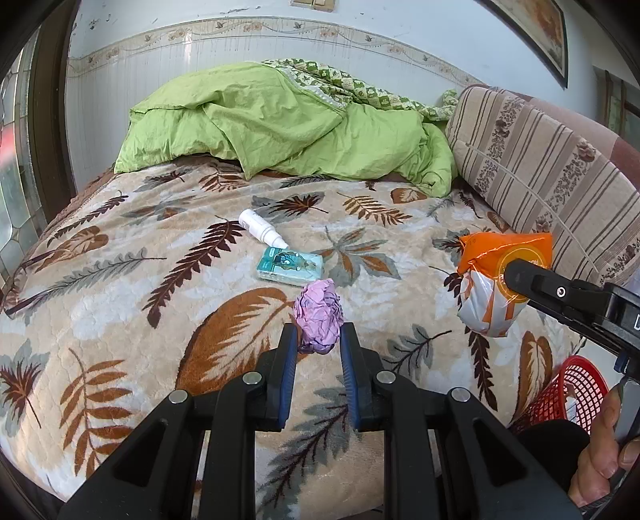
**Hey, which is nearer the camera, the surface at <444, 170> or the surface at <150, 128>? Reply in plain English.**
For the surface at <444, 170> versus the surface at <150, 128>, closer to the camera is the surface at <150, 128>.

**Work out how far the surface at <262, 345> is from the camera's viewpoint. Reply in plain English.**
The camera is separated from the surface at <262, 345> by 22.0 cm.

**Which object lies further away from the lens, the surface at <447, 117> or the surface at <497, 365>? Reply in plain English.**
Measured from the camera, the farther of the surface at <447, 117> and the surface at <497, 365> is the surface at <447, 117>.

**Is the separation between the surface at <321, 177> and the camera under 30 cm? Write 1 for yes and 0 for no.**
0

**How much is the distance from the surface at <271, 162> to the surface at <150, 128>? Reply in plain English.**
The surface at <271, 162> and the surface at <150, 128> are 39.9 cm apart.

